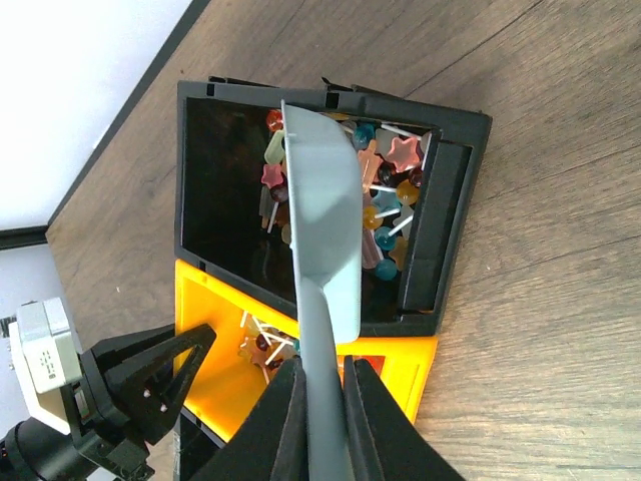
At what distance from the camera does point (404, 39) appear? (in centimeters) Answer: 23.3 centimeters or so.
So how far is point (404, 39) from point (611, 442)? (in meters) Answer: Just about 0.248 meters.
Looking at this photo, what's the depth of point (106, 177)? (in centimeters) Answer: About 50.8 centimeters.
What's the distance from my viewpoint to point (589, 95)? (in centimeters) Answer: The depth is 18.2 centimeters.
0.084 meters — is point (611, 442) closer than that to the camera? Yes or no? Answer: No
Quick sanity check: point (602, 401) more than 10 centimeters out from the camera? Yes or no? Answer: Yes
